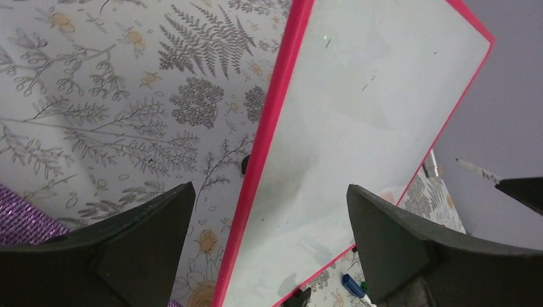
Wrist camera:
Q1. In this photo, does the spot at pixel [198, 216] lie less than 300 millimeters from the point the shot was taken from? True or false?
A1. True.

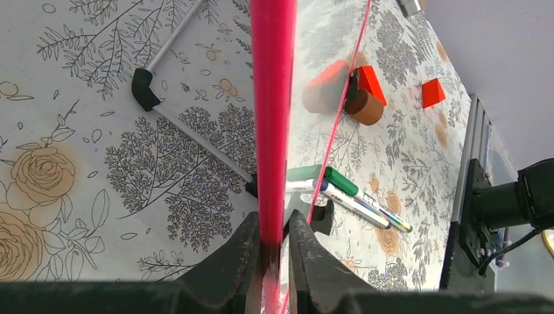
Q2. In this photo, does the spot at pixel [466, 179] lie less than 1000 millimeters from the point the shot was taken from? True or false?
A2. True.

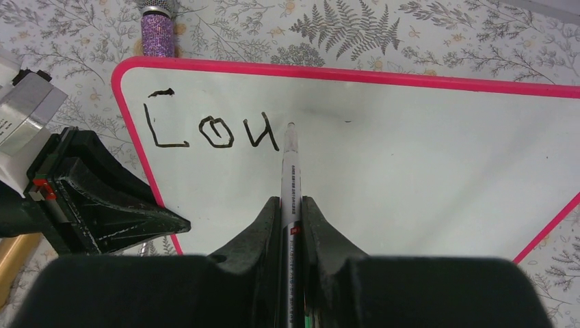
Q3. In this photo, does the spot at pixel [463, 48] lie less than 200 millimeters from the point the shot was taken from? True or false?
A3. False.

